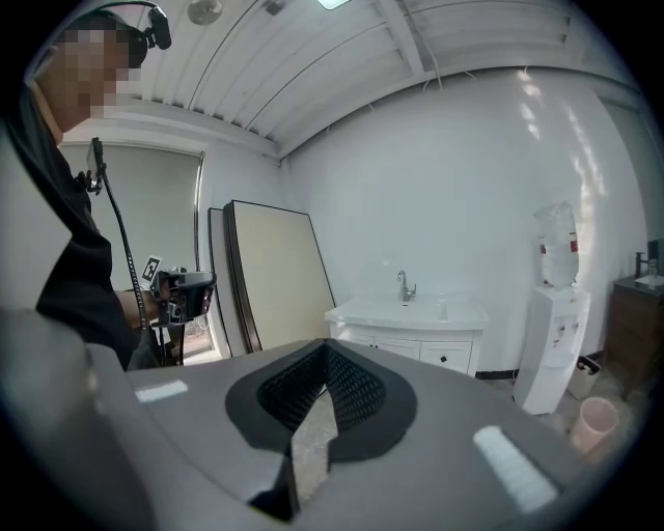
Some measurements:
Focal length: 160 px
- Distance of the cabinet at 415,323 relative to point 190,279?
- ~99.5 centimeters
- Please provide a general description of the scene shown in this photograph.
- The photograph shows a wide-angle view of a white-walled room with a sink unit, a water dispenser, and large flat panels leaning against the wall. A person in dark clothing, whose face is blurred, stands on the left with equipment mounted on the head and held near the waist. A grey surface with a dark, textured piece at its centre fills the foreground.
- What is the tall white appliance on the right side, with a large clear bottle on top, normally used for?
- Dispensing drinking water.
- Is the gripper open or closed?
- It cannot be determined clearly.
